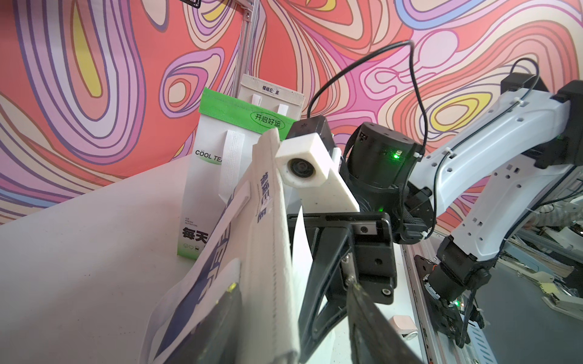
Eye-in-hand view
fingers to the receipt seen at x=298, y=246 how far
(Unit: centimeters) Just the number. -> 3.9
